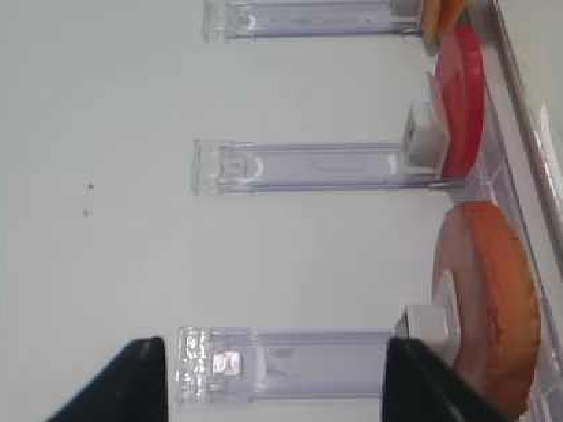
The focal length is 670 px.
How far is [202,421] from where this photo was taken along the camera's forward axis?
12.42 inches

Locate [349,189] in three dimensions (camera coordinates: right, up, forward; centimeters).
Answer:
(4.0, 1.3, 39.5)

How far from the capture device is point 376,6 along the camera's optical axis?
0.49 m

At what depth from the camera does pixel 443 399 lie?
3.67 inches

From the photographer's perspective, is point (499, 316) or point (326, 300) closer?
point (499, 316)

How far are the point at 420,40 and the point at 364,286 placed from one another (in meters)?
0.20

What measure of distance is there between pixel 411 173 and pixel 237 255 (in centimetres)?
11.6

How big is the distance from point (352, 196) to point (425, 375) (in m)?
0.29

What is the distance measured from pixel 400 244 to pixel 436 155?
0.06m

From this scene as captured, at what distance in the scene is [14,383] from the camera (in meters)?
0.33

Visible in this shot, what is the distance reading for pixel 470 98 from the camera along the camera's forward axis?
34.0cm

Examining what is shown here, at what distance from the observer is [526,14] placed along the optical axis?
0.49 metres

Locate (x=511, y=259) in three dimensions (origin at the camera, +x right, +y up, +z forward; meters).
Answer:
(0.086, -0.018, 0.251)

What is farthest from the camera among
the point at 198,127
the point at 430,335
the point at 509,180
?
the point at 198,127

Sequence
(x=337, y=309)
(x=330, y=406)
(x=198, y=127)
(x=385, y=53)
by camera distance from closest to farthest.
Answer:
1. (x=330, y=406)
2. (x=337, y=309)
3. (x=198, y=127)
4. (x=385, y=53)

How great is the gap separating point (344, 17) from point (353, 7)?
13mm

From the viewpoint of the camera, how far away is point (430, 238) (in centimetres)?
37.4

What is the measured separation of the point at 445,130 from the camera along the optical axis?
36.2 cm

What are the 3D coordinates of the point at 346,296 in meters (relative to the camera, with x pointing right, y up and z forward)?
(0.035, -0.045, 0.353)

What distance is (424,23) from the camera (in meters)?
0.46

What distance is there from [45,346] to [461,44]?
263 millimetres

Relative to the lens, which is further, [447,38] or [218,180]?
[218,180]

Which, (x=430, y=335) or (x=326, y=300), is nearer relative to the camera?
(x=430, y=335)
